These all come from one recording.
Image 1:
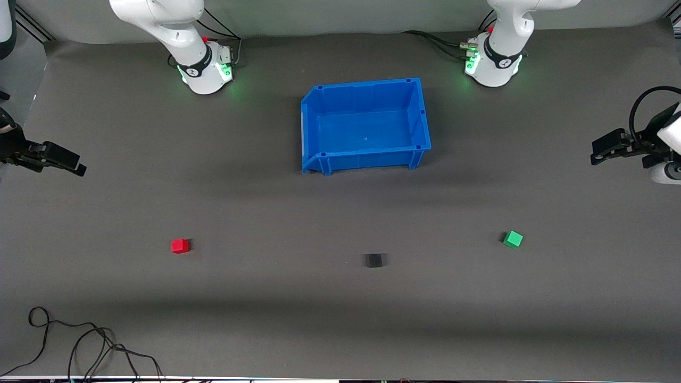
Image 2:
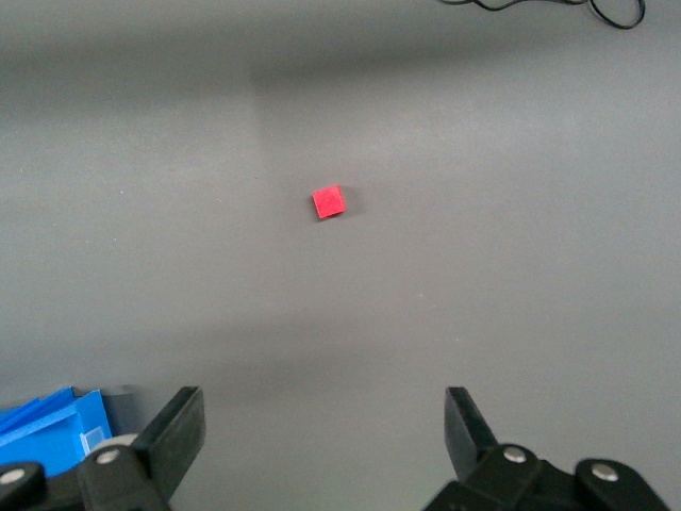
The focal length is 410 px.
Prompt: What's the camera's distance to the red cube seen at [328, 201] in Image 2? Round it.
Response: 57 centimetres

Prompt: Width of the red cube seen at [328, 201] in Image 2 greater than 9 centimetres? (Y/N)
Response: N

